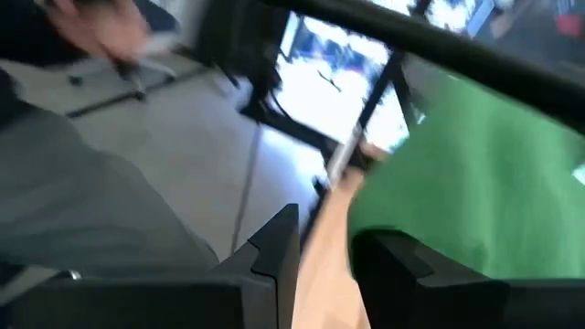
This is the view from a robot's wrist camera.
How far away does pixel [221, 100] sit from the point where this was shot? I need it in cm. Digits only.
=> 231.8
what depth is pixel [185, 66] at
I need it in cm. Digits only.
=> 261.1
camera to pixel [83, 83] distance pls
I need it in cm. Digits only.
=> 188.6
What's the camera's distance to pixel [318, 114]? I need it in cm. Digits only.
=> 75.6
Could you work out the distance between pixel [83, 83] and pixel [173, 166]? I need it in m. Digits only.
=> 0.960
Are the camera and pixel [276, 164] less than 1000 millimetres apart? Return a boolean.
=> False
